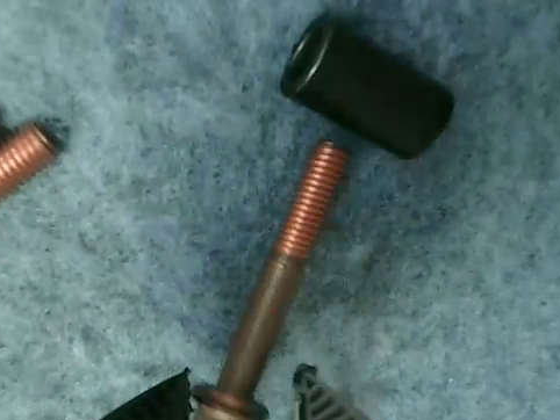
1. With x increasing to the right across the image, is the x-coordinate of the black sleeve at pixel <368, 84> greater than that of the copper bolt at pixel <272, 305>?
yes
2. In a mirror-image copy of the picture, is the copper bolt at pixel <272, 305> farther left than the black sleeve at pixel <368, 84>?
no
